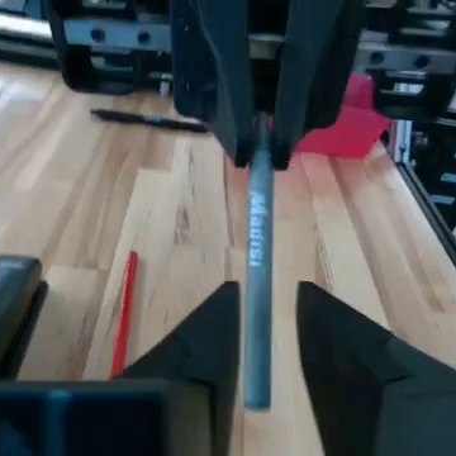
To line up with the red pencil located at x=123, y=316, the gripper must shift left.
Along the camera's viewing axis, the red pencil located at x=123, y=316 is 0.288 m out.
